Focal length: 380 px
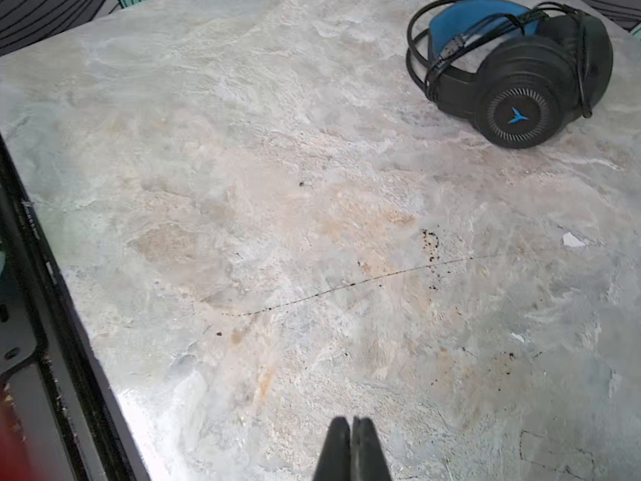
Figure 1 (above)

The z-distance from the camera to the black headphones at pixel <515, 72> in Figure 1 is 329 mm.
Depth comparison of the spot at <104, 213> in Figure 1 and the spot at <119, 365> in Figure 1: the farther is the spot at <104, 213> in Figure 1.
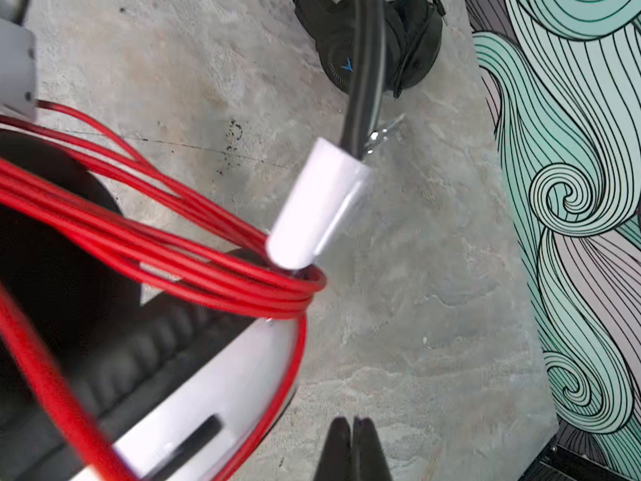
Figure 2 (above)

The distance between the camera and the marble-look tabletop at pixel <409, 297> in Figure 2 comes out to 534 mm.
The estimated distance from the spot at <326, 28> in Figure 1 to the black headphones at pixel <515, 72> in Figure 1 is 261 mm.
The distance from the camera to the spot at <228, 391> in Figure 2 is 122 mm.
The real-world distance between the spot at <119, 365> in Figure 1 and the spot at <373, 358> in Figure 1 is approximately 205 mm.
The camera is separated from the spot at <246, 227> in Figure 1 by 375 mm.
